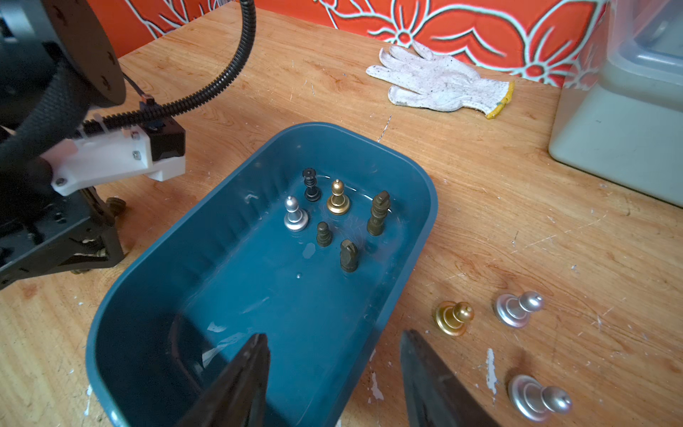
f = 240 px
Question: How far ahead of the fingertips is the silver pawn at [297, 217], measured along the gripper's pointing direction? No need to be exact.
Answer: 15cm

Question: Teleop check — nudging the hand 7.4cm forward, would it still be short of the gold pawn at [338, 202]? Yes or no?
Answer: yes

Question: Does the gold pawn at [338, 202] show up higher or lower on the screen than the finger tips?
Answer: higher

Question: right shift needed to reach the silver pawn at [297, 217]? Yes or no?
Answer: no

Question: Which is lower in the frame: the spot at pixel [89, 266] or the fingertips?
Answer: the fingertips

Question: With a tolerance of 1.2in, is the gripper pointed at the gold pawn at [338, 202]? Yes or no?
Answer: yes

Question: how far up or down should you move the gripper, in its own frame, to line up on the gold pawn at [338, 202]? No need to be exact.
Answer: down: 2cm

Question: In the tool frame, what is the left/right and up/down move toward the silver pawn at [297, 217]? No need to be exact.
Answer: left: 4cm; down: 3cm

